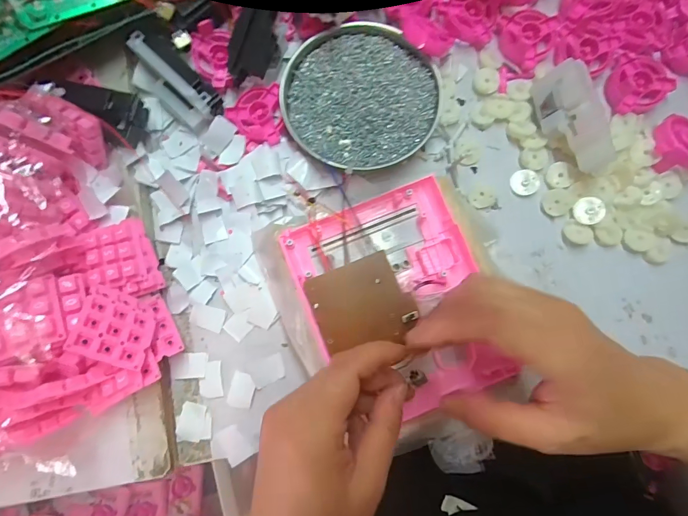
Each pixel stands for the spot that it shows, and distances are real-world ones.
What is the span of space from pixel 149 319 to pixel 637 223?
1.359 ft

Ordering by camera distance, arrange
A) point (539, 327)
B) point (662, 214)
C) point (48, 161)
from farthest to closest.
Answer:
point (662, 214), point (48, 161), point (539, 327)

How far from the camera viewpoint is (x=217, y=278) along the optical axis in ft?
1.103

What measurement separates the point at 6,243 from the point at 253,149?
191 millimetres

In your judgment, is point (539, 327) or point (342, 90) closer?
point (539, 327)

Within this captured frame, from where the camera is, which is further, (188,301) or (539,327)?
(188,301)

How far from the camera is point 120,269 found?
299 millimetres

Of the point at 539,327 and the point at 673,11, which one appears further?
the point at 673,11

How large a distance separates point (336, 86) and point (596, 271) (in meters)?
0.282

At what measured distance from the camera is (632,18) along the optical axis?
0.349 m

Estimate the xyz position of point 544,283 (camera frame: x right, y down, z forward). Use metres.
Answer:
(0.174, 0.022, 0.334)

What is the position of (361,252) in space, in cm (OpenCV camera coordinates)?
(1.4, -0.4, 30.4)

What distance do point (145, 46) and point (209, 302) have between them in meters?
0.226

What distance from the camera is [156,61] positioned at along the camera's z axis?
32.8cm

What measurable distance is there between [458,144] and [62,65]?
35.9cm

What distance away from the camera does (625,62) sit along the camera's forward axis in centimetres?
34.8

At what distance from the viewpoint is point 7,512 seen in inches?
34.75

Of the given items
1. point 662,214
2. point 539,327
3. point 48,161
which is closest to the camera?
point 539,327

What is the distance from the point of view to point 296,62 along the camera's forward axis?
1.140 feet

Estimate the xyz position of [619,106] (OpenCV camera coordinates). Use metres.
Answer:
(0.247, -0.136, 0.346)

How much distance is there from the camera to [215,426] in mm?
319

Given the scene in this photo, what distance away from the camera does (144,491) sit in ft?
2.930

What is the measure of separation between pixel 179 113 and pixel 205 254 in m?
0.128
